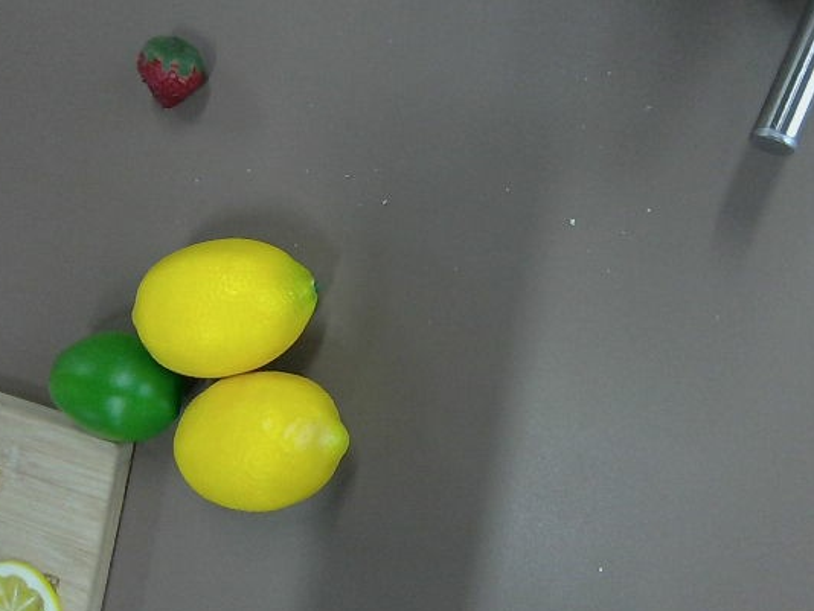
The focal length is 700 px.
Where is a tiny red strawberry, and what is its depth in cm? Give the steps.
Position in the image: (171, 70)
Endpoints: (146, 86), (196, 48)
Span in the image = sqrt((196 - 146)^2 + (86 - 48)^2) = 63 px
True span: about 3.2 cm
Depth = focal length * true span / span in the image = 700 * 3.2 / 63 = 35.6 cm
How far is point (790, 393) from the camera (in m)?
0.337
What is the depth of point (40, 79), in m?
0.399
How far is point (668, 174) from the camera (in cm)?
34.3
